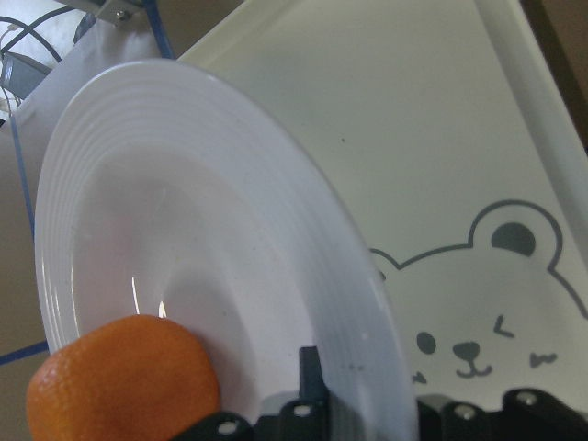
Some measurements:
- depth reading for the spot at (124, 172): 0.163 metres
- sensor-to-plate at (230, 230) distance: 0.156 metres
